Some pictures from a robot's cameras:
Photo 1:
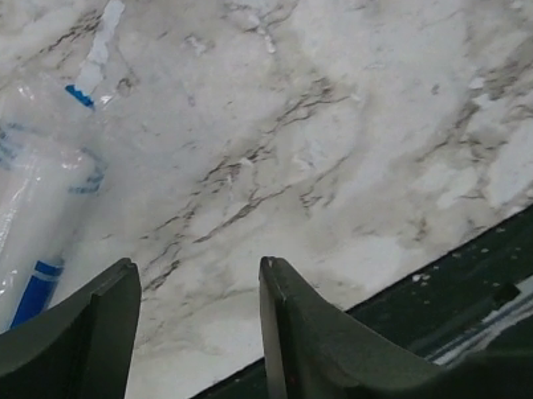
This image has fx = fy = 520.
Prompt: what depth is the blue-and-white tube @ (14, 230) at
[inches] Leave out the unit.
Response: 6.1

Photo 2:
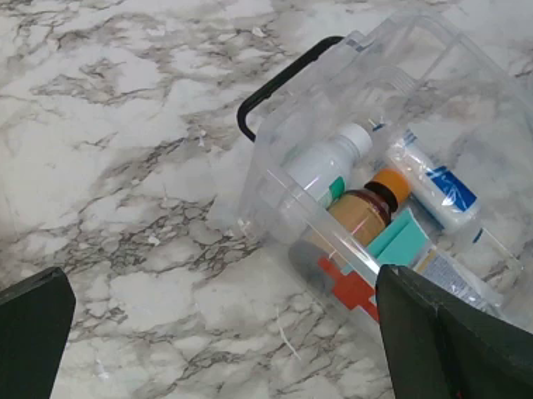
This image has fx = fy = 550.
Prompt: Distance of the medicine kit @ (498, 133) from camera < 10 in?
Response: no

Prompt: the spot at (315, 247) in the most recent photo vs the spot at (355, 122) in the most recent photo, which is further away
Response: spot at (355, 122) in the most recent photo

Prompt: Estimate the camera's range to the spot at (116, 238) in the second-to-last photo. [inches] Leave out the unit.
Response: 7.8

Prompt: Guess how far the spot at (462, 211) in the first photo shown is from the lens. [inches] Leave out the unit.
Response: 10.9

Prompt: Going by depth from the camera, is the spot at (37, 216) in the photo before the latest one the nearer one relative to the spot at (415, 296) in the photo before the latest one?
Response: yes

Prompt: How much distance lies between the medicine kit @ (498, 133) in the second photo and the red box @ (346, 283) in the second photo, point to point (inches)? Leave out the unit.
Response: 9.3

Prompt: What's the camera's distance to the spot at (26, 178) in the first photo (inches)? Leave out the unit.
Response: 6.0

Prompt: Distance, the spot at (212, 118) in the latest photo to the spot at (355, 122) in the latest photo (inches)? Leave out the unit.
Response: 4.4

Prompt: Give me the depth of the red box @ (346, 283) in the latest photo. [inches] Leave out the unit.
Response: 13.4

